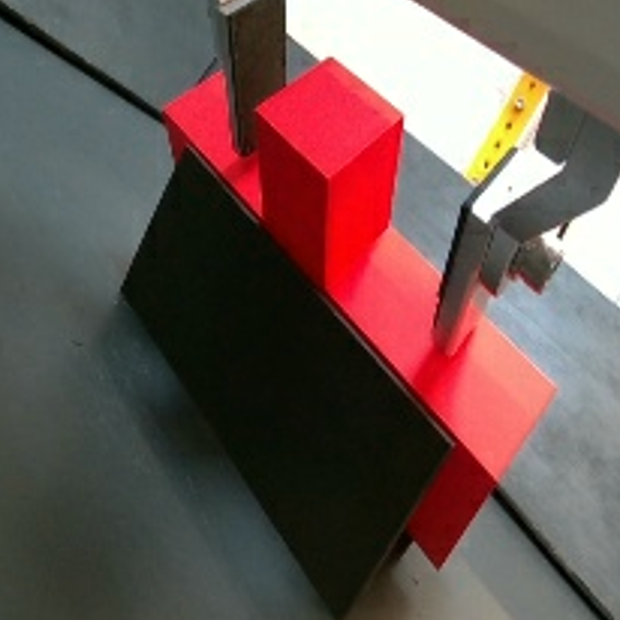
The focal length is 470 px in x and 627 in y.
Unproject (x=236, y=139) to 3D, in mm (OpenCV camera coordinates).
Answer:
(-25, -44, 163)

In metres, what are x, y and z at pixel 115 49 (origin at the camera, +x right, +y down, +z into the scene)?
(-0.178, -0.180, 0.432)

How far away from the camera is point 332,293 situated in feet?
0.465

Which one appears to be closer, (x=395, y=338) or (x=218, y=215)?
(x=395, y=338)

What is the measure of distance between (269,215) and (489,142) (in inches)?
17.55

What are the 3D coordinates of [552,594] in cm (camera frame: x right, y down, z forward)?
(13.9, 12.2, 26.6)

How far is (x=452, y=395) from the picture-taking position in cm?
12.7

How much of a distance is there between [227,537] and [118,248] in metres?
0.121

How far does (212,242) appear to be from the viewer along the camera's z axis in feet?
0.526

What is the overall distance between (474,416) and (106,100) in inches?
14.78

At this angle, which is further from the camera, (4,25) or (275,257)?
(4,25)

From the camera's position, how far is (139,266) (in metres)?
0.175

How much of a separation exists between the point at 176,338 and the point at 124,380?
26 millimetres

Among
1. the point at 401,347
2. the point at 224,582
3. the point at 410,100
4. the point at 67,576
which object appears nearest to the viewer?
the point at 67,576

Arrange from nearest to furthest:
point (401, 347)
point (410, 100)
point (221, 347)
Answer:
point (401, 347)
point (221, 347)
point (410, 100)

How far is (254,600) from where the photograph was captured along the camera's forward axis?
0.114 metres

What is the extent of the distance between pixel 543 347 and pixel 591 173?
1.096 ft

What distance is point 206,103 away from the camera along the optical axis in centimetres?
18.5

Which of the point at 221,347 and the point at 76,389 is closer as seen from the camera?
the point at 76,389

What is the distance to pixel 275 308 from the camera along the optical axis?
0.146 metres

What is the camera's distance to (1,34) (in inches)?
12.62

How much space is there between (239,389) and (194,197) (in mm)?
54

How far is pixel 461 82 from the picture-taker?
1.842 ft
